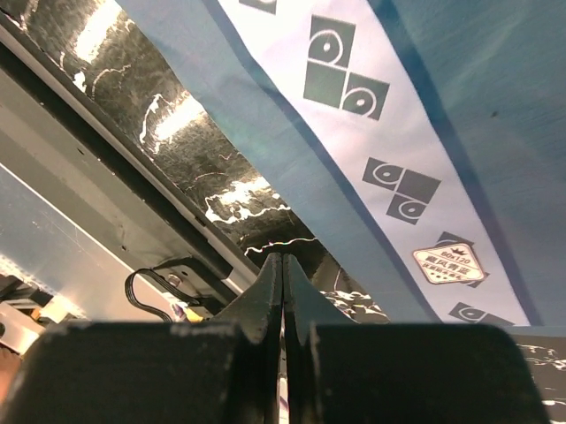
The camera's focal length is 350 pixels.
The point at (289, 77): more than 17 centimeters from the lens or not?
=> no
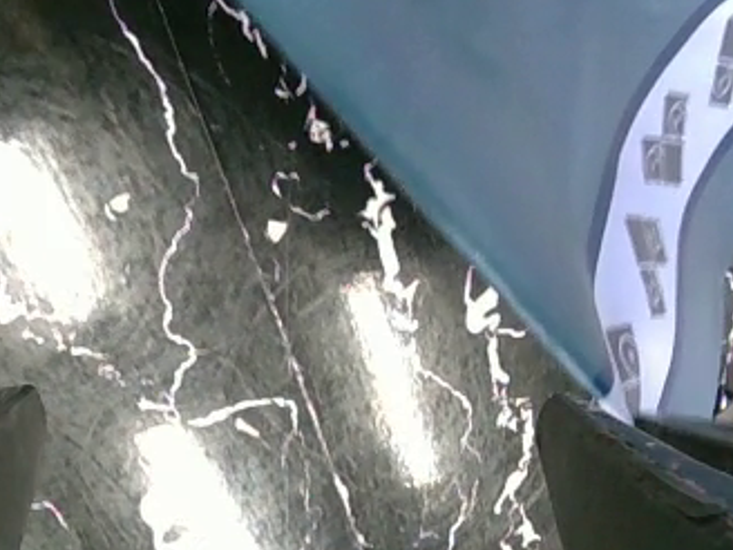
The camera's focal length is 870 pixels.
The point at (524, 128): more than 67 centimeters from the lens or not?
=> no
